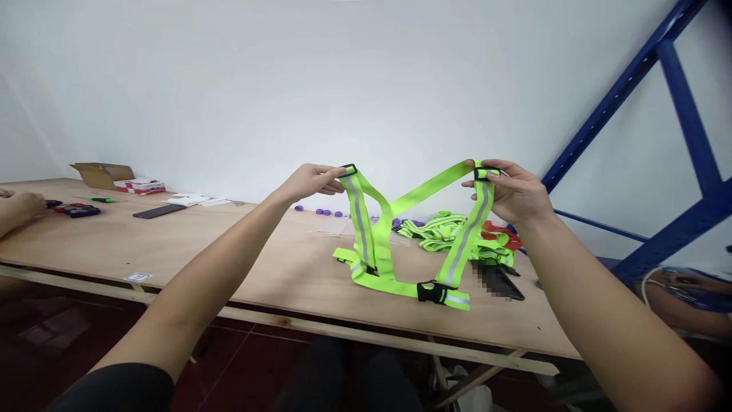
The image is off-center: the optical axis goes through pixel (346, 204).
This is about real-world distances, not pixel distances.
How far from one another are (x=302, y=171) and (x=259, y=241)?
16.4 centimetres

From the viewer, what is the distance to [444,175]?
32.4cm

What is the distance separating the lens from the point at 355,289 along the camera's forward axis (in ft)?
1.42

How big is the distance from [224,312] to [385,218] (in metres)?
0.55

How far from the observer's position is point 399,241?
2.341 feet

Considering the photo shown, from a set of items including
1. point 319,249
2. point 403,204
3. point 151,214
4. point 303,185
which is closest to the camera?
point 303,185

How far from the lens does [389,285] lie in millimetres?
433

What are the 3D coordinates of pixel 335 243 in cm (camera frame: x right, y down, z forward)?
(-4.1, 19.5, 66.2)

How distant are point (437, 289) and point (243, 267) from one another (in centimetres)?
36.8

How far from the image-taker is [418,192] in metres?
0.35

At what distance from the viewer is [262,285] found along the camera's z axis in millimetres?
407

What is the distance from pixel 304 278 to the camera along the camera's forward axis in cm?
44.4

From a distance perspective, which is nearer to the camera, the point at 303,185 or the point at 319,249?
the point at 303,185

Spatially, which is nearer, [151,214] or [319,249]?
[319,249]

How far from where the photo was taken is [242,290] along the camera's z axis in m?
0.39

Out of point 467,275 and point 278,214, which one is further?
point 467,275

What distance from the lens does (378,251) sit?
395mm

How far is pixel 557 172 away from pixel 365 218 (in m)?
0.92

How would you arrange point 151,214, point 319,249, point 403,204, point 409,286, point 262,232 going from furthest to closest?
point 151,214
point 319,249
point 409,286
point 403,204
point 262,232

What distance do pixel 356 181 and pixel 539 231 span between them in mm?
289

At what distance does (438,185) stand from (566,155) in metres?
0.81

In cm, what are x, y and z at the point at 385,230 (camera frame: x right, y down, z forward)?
(8.5, 7.4, 38.1)

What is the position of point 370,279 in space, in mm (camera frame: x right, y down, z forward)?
(59, 242, 432)
